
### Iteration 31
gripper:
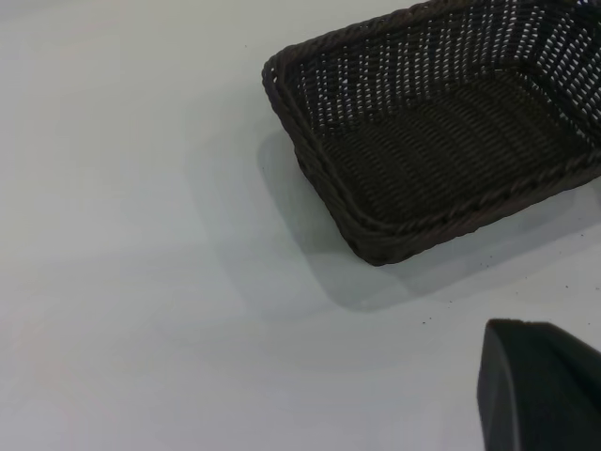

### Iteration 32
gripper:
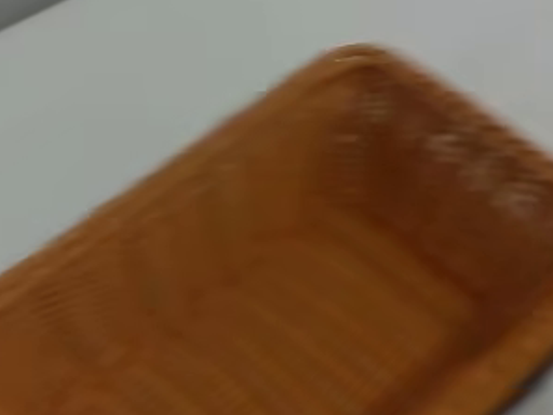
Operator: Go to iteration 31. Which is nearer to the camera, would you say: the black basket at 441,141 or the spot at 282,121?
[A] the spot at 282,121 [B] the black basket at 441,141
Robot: [A]
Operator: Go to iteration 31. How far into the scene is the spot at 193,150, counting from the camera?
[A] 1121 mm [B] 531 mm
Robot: [B]
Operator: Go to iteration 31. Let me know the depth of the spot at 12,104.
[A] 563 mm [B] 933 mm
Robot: [A]
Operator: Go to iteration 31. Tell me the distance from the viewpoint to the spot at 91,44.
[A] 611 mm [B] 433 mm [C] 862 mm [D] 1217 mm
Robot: [A]
